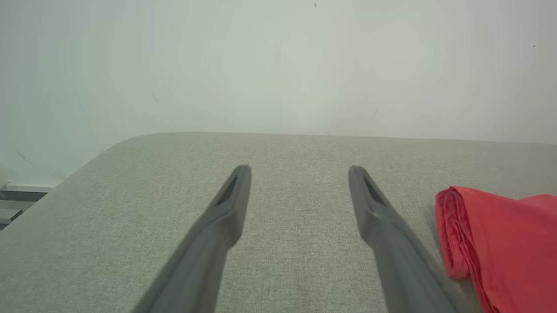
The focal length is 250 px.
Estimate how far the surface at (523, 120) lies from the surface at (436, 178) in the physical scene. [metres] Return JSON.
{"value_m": 0.577}

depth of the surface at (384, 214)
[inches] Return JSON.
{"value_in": 3.2}

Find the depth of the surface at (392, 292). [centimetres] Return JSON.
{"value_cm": 6.9}

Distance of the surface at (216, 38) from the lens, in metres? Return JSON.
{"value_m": 0.573}

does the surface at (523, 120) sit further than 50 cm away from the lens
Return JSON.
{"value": true}

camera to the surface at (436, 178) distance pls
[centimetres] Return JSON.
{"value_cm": 33.8}

